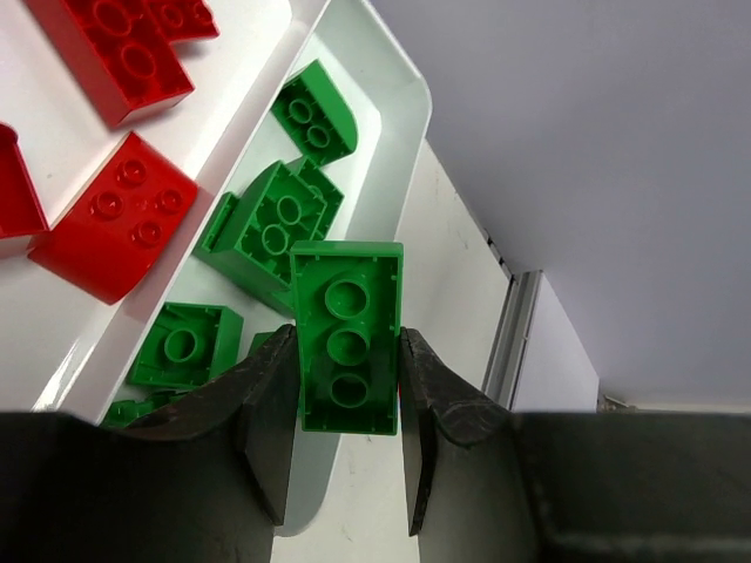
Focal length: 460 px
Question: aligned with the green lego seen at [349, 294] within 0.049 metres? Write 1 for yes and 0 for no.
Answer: 1

